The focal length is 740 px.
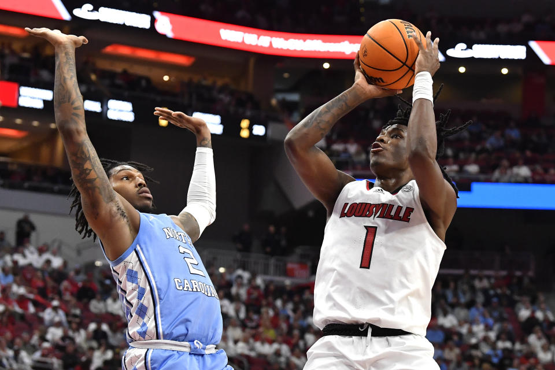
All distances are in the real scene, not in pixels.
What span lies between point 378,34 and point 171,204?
71.8ft

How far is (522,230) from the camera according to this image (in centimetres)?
2488

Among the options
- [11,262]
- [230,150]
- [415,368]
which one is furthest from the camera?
[230,150]

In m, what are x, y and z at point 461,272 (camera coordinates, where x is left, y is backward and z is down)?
(-5.07, -20.38, 2.41)

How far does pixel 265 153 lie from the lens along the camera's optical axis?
1056 inches

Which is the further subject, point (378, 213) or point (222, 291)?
point (222, 291)

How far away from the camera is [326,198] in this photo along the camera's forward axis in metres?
4.25

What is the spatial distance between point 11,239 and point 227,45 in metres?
10.1

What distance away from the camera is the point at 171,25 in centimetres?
2489

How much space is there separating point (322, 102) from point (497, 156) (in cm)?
697

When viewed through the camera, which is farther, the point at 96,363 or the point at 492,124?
the point at 492,124

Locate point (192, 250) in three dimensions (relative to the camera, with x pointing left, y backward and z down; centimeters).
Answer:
(50, -437, 38)

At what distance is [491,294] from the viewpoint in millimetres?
18500

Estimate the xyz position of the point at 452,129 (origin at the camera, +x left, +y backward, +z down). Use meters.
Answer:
(-1.01, -4.25, -0.32)

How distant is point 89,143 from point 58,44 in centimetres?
53

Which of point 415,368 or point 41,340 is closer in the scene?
point 415,368

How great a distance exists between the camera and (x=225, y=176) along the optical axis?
27.1m

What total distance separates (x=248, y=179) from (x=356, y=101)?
2315cm

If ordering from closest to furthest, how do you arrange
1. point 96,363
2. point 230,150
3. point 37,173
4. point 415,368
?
point 415,368 → point 96,363 → point 37,173 → point 230,150

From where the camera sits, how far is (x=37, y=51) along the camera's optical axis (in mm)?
23562

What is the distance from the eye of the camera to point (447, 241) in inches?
910

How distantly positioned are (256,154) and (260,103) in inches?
74.6

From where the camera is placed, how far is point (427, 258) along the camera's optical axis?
12.7ft
